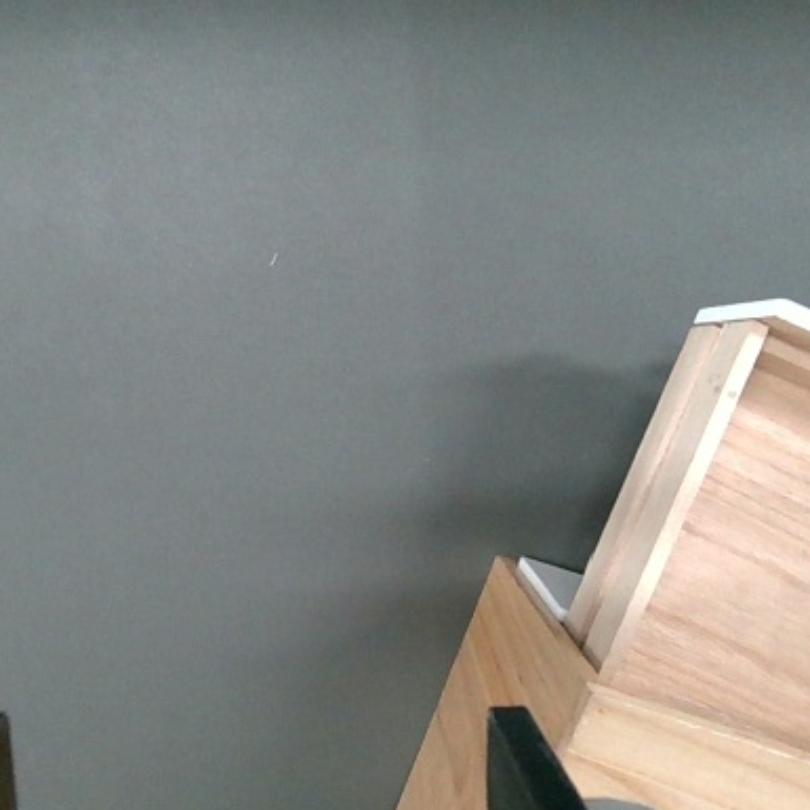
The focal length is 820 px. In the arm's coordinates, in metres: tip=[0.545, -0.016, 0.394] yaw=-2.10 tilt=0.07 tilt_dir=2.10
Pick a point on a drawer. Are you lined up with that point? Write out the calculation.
Drawer: pixel (804, 575)
Going straight down, the gripper lands at: (311, 456)
Offset right in the picture ≈ 0.272 m
Offset up in the picture ≈ -0.049 m
Picture right, in the arm's axes = (cos(yaw), sin(yaw)) = (cos(-2.10), sin(-2.10)) = (-0.505, -0.863)
Picture up, in the arm's axes = (-sin(yaw), cos(yaw)) = (0.863, -0.505)
Move = offset right × picture right + offset up × picture up = 0.272 × (-0.505, -0.863) + (-0.049) × (0.863, -0.505) = (-0.180, -0.210) m
Goal = tip + move = (0.545, -0.016) + (-0.180, -0.210) = (0.365, -0.226) m
Distance to move = √((-0.180)² + (-0.210)²) = 0.277 m
Lined up (within 0.02 m)? 0.277 ≥ 0.02, so no
